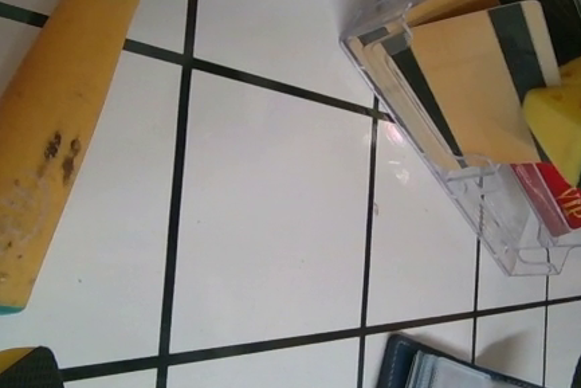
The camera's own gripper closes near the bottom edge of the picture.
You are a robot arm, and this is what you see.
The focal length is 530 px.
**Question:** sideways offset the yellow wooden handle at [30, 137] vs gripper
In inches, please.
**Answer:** 2.6 in to the left

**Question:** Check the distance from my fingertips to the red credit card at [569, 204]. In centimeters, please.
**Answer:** Approx. 25.7 cm

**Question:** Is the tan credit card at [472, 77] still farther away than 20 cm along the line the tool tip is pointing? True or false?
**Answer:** False

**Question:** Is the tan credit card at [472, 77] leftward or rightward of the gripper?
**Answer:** Right

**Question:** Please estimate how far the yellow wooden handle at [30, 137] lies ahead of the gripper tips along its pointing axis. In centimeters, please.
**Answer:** Approx. 4.6 cm

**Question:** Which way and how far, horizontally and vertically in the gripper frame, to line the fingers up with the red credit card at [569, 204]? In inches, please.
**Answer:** 5.8 in to the right; 3.0 in down

